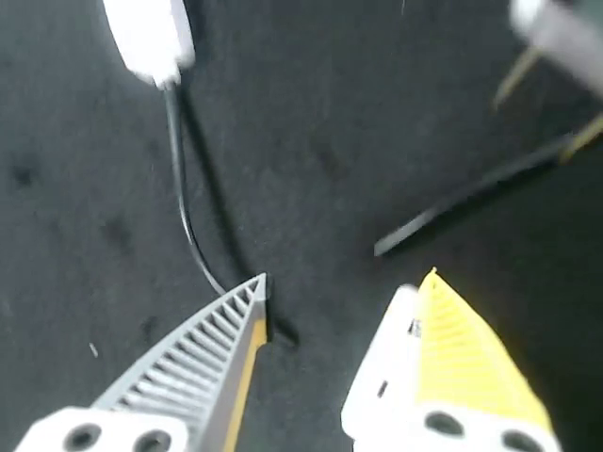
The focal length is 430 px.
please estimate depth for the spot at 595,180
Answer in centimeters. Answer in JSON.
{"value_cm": 14.5}
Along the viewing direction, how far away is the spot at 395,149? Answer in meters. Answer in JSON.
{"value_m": 0.166}
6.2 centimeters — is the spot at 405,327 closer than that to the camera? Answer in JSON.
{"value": false}
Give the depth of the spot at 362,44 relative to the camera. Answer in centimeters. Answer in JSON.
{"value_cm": 17.5}
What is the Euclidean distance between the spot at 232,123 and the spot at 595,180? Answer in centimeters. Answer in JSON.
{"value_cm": 13.9}
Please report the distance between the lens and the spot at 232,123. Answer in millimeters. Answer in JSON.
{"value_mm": 188}
